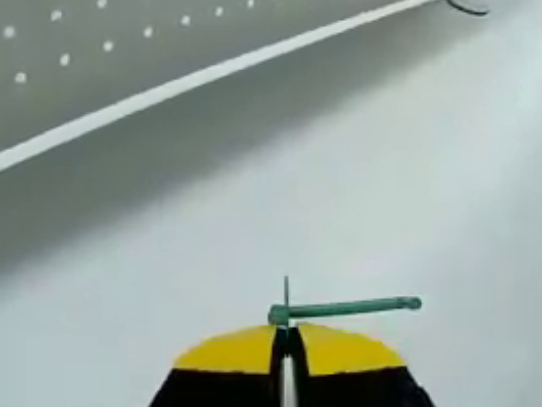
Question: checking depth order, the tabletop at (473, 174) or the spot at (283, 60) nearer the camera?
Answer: The tabletop at (473, 174)

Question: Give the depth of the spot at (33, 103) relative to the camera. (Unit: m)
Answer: 0.203 m

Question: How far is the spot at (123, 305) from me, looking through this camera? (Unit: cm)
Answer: 16.9 cm

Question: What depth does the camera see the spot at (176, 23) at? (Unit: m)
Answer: 0.234 m

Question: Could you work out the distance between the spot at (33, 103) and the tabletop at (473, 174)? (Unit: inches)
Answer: 9.9 in

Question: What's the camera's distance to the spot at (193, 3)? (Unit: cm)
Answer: 23.2 cm

